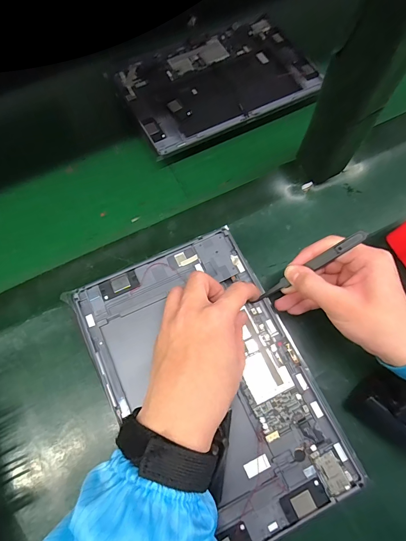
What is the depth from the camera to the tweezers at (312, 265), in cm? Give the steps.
Edge pixels: (254, 303), (365, 233)
Actual span parallel to the image plane ≈ 11.7 cm
Apparent span = √((365 - 254)² + (303 - 233)²) = 131 px
Focal length ≈ 320 px
Distance = focal length · actual span / apparent span = 320 · 11.7 / 131 = 28.6 cm
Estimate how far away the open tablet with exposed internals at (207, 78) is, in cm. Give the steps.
Edge pixels: (135, 117), (298, 50)
Actual span parallel to the image plane ≈ 23.4 cm
Apparent span = √((298 - 135)² + (117 - 50)²) = 176 px
Distance = focal length · actual span / apparent span = 320 · 23.4 / 176 = 42.5 cm
